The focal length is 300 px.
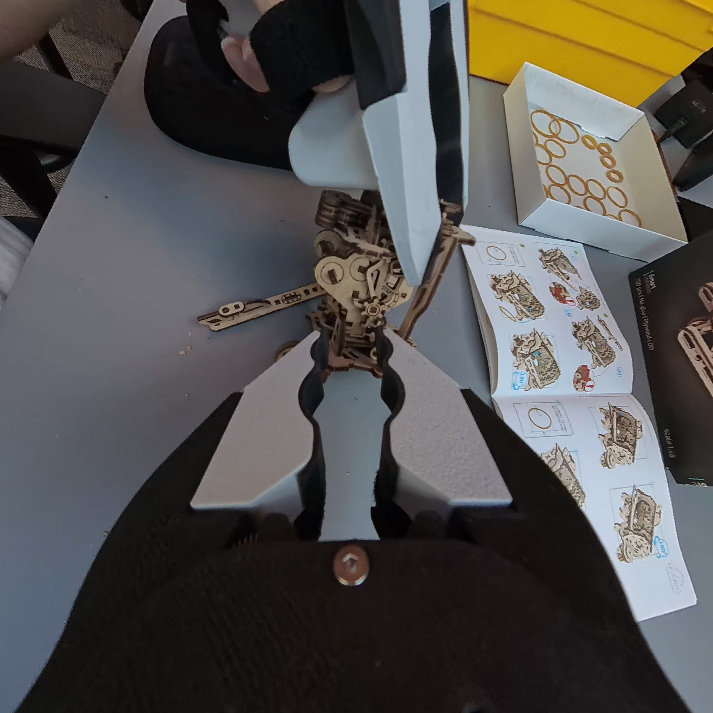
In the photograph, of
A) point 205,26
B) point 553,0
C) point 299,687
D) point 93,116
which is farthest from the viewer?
point 93,116

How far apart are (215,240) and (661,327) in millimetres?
378

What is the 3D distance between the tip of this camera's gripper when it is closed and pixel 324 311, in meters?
0.021

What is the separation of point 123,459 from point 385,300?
6.15 inches

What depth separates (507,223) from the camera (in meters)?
0.284

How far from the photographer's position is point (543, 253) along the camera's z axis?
0.278 m

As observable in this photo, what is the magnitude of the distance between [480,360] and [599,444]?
10.8cm

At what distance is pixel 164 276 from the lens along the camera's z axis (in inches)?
7.38

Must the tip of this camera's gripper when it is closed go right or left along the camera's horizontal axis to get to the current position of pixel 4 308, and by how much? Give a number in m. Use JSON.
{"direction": "left", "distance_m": 0.187}

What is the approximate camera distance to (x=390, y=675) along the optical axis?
0.039m

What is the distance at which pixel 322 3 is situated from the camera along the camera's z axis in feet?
0.285

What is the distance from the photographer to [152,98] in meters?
0.206

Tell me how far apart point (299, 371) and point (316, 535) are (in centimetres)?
11.4

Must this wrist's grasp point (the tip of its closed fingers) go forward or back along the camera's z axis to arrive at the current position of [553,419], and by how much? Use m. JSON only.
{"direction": "forward", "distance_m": 0.069}

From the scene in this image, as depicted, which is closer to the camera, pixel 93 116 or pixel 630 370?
pixel 630 370

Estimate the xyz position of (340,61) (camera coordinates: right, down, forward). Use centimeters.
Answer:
(-0.5, -9.2, 9.3)

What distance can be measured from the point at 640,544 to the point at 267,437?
0.290 m

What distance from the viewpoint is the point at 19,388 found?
15.2cm

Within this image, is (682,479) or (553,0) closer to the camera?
(682,479)

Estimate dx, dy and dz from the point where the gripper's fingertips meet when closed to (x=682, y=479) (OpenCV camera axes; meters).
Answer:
(0.257, 0.110, 0.081)

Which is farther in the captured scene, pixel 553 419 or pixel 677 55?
pixel 677 55

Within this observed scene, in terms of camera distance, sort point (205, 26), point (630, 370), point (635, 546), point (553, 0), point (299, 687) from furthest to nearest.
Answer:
point (553, 0)
point (630, 370)
point (635, 546)
point (205, 26)
point (299, 687)

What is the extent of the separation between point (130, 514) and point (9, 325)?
0.575 feet

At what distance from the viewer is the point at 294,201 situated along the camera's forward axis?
22.9cm

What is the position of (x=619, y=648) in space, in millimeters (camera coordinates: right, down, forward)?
(39, 43, 44)

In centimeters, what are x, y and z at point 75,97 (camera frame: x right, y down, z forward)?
(-29.5, -27.1, 31.4)

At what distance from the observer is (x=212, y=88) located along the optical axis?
21.4 centimetres
